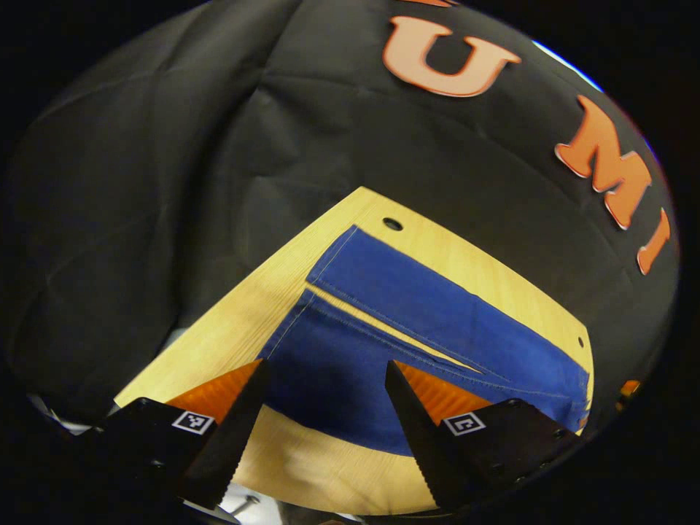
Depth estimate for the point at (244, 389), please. 9.8 centimeters
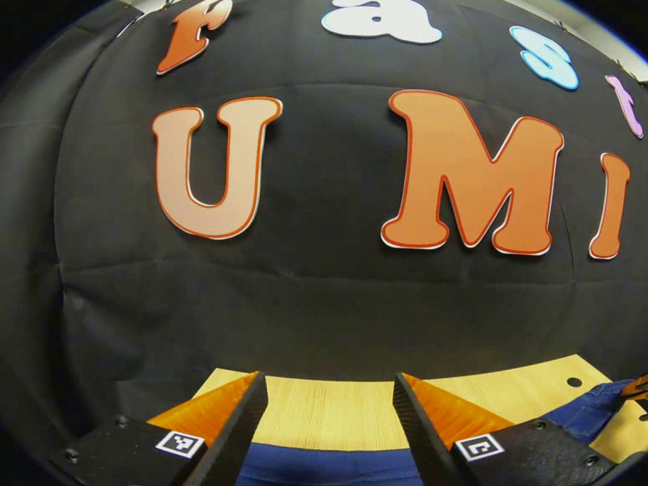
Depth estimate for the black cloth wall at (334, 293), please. 48.3 centimeters
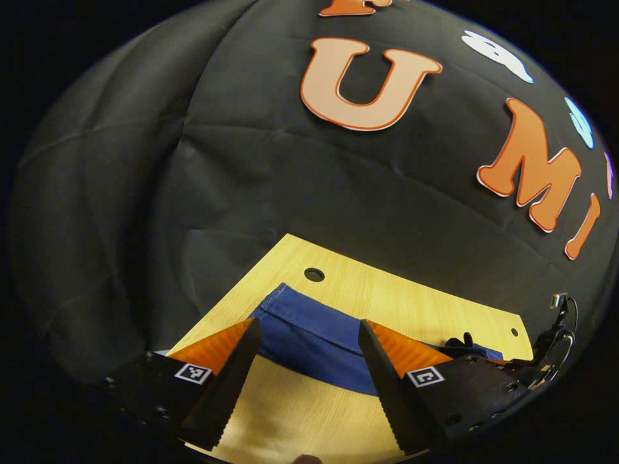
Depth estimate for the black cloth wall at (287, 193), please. 54.9 centimeters
